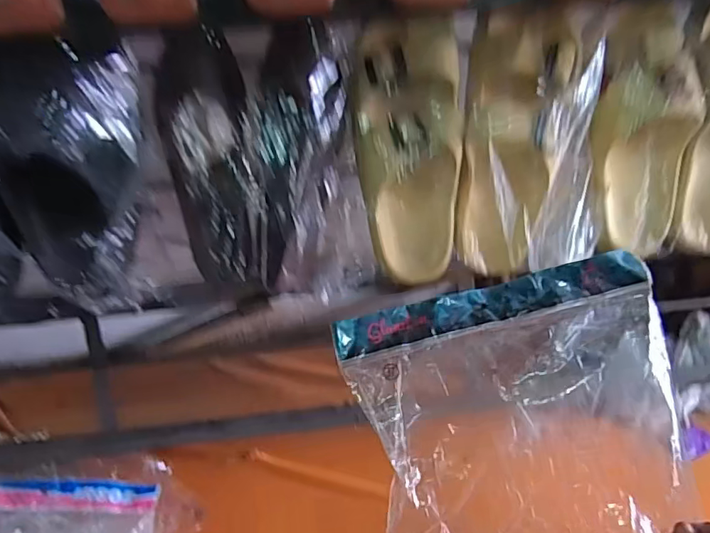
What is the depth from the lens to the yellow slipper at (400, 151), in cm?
47.4
